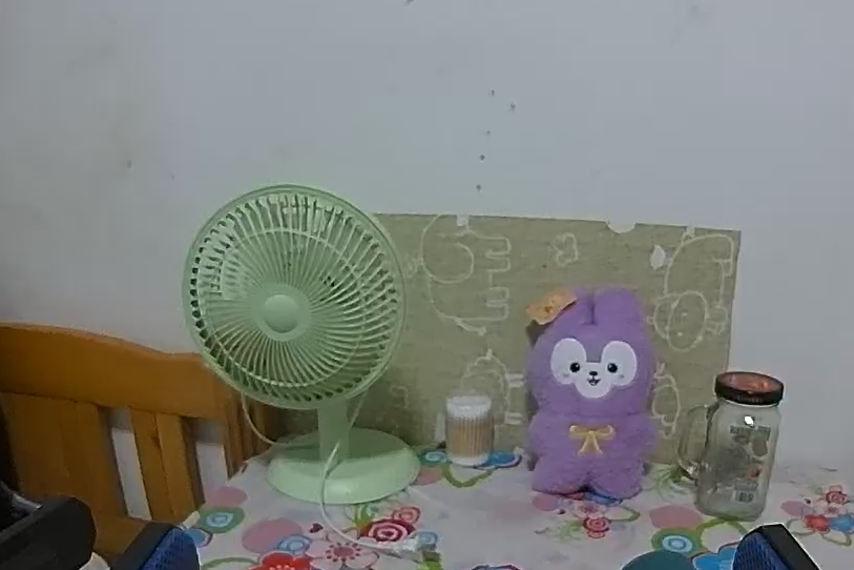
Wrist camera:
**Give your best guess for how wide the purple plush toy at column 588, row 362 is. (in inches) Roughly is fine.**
5 in

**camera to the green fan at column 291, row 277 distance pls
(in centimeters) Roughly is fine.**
56 cm

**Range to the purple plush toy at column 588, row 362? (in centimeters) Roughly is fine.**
66 cm

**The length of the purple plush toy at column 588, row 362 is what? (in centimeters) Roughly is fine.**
21 cm

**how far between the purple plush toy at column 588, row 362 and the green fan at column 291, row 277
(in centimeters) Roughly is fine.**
31 cm

